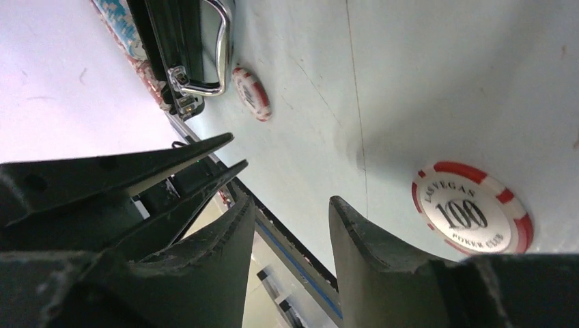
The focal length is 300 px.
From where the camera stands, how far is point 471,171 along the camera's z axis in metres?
0.091

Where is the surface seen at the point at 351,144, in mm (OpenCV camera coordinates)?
(28, -9, 138)

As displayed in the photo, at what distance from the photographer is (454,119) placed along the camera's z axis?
86mm

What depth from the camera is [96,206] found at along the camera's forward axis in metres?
0.147

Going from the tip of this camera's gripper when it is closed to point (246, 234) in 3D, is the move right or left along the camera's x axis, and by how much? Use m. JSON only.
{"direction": "left", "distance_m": 0.018}

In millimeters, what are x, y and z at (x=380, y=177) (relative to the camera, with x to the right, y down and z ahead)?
(40, 6, 133)

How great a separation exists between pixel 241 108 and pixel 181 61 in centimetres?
5.7

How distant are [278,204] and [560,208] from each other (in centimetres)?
25.7

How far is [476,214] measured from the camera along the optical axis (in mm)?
98

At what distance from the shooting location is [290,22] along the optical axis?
0.411 feet

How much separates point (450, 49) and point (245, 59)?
133 mm

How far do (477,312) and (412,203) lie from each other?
9.6 centimetres

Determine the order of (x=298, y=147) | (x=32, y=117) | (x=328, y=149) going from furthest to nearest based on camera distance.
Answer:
1. (x=32, y=117)
2. (x=298, y=147)
3. (x=328, y=149)

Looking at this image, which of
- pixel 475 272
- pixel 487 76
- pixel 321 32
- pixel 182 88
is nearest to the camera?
pixel 475 272

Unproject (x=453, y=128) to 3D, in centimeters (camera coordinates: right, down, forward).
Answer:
(4.9, -1.1, 8.8)

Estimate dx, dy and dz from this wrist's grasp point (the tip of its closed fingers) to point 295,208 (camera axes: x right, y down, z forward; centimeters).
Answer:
(0.4, 2.2, 12.2)

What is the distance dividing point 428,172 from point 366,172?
3.8cm

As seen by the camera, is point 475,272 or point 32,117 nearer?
point 475,272

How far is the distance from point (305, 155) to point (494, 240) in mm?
113

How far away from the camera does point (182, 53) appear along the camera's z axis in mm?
213

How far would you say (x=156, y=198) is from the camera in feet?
1.630

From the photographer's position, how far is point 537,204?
8.0 cm

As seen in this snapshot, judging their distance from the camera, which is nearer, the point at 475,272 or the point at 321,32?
the point at 475,272

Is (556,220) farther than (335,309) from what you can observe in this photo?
No

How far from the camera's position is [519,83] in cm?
6.7

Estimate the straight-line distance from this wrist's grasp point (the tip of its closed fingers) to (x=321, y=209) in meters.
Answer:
0.073

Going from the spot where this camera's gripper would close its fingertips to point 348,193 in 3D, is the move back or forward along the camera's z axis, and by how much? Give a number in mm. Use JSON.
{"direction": "forward", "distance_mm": 19}
